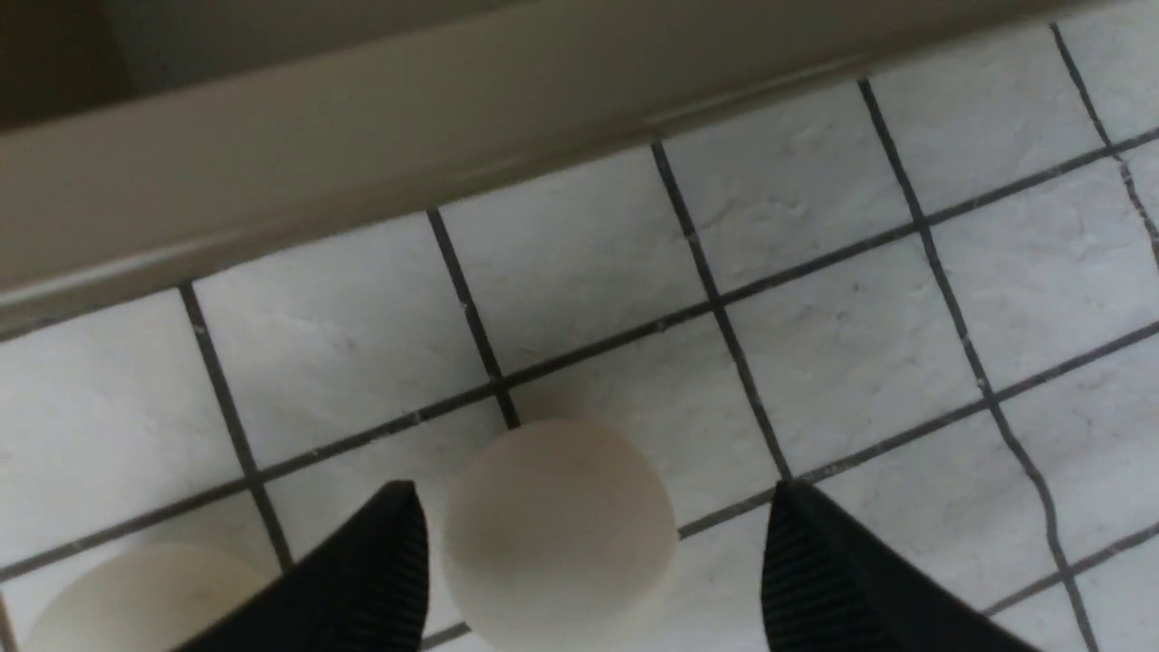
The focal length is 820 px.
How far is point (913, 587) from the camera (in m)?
0.09
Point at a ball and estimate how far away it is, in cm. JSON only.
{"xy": [561, 522], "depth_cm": 12.8}
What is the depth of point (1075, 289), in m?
0.18
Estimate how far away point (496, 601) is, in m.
0.13
